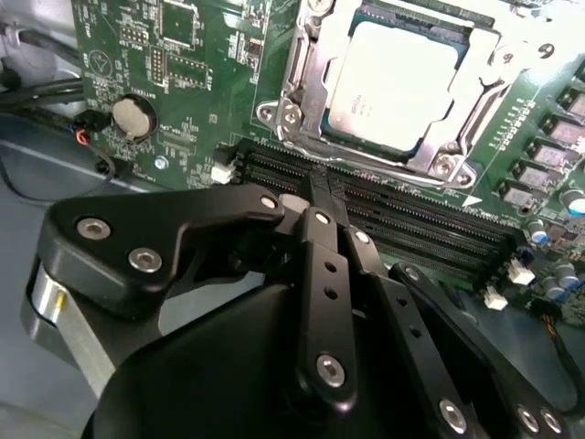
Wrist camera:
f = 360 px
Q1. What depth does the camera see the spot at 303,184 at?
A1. 15.1 cm

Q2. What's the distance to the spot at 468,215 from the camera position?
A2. 17.1 cm

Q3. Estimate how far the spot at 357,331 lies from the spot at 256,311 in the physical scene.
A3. 2.6 cm

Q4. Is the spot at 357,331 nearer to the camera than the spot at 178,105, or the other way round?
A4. the spot at 357,331

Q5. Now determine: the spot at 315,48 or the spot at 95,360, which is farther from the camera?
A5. the spot at 315,48

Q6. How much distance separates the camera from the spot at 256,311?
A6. 7.7 cm

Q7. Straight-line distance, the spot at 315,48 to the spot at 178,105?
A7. 7.5 cm

